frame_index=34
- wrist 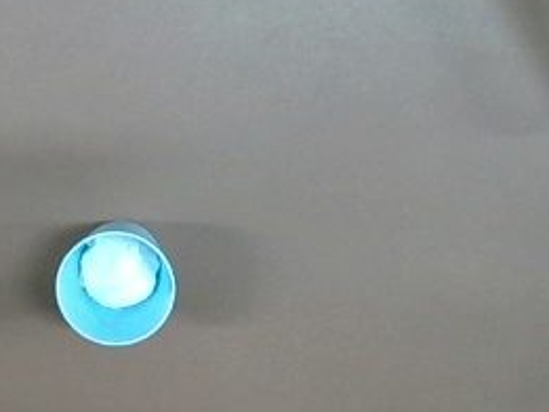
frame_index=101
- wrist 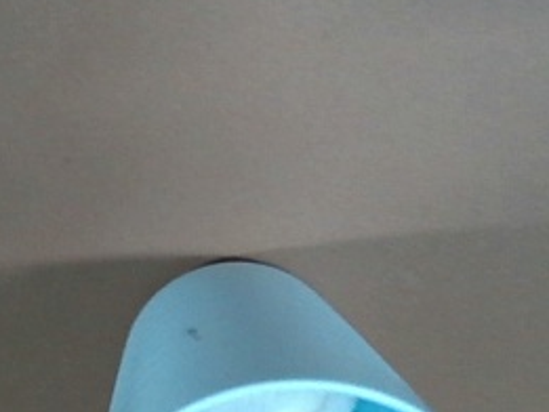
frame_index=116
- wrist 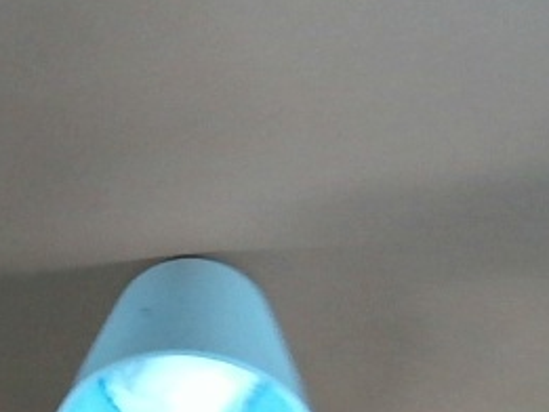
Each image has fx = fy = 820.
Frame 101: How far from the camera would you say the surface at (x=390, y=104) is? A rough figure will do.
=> 8 in
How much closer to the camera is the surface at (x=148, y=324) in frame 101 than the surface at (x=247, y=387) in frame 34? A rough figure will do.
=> 17 in
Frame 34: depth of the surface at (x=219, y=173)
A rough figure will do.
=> 23 in
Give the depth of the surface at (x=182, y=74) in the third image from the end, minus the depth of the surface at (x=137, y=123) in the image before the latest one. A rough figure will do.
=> 15 in
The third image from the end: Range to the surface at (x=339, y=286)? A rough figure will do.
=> 24 in
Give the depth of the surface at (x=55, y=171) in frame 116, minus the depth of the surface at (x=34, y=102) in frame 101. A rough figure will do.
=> 3 in
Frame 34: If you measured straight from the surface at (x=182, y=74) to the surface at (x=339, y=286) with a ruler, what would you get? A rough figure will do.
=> 8 in
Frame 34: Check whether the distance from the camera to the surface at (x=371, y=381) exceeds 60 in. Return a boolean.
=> false
